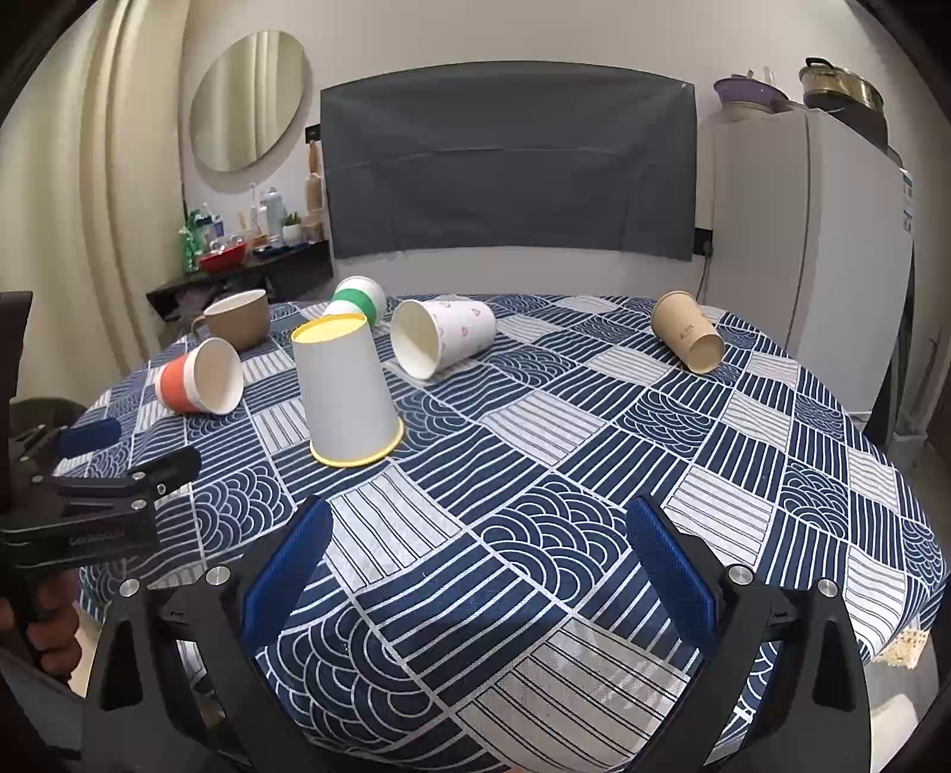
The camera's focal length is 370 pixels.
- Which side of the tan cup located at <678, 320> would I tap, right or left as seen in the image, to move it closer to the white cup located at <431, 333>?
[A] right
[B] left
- A
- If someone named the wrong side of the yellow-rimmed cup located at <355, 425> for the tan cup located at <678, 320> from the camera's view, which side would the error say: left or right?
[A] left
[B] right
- A
